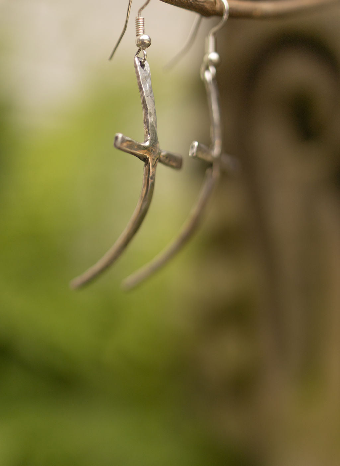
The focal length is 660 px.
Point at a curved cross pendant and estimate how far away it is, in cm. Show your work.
Pixel: (148, 176)
Endpoints: (87, 282), (146, 62)
Size in pixels = √((146 − 87)² + (282 − 62)²) = 228 px
Real size ≈ 4.1 cm
Distance = focal length × real size / size in pixels = 660 × 4.1 / 228 = 11.9 cm
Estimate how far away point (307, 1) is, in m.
0.152
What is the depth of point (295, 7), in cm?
14.9
